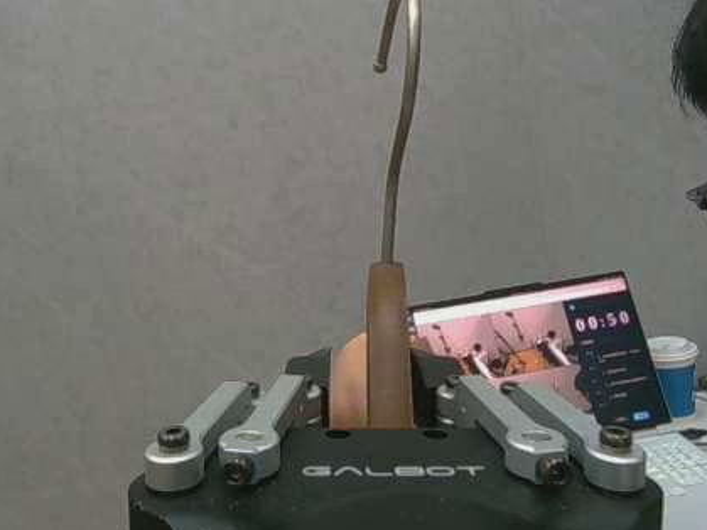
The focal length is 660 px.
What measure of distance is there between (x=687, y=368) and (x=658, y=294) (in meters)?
0.181

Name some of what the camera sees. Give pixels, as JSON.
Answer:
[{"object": "hanger", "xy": [390, 316]}]

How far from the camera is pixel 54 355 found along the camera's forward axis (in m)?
1.127

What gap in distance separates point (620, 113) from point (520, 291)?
0.398 meters

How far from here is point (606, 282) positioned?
1.003 meters

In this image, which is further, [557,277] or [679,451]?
[557,277]

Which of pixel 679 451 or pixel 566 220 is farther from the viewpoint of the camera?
pixel 566 220

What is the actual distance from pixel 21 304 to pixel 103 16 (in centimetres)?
51.0

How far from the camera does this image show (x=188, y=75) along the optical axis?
109.6cm

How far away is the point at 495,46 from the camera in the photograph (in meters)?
1.120

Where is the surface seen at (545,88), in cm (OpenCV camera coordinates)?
(33.3, -30.6, 113.2)

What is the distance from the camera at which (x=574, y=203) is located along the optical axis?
3.788 feet

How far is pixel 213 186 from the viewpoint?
3.663ft

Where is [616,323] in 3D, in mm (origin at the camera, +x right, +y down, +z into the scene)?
(387, 85, 986)

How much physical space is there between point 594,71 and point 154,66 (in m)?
0.757

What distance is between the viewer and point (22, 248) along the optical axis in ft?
3.632

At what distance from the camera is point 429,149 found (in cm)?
113.1
